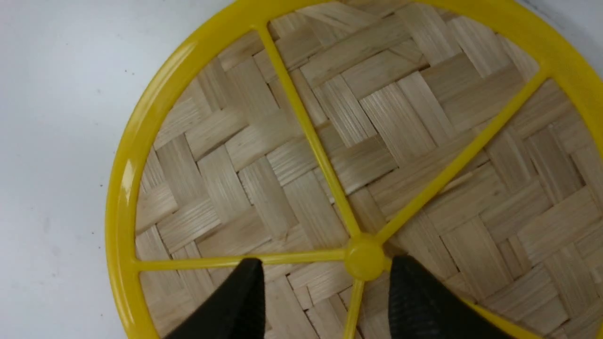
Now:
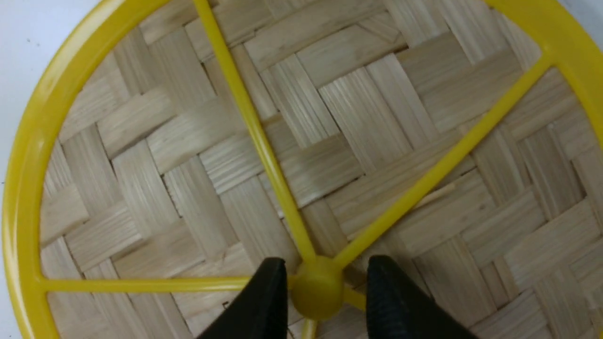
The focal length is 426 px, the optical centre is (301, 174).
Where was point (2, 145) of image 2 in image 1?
[100, 147]
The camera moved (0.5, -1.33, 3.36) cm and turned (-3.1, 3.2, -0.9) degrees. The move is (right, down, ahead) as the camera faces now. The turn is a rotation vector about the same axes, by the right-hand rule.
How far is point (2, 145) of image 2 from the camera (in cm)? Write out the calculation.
Match in image 1: (100, 147)
Lens distortion: small
With the camera's turn undone = (100, 147) rotated by (3.1, -3.2, 0.9) degrees = (70, 119)
Shift in x = 70 - 2 = 68 px
Pixels from centre = 70 - 301 = -231 px
Depth = (focal length * move right - pixels from centre * move ahead) / shift = (426 * 0.5 - (-231) * 3.36) / 68 = (213 - (-776.16)) / 68 = 989.16 / 68 = 14.5 cm
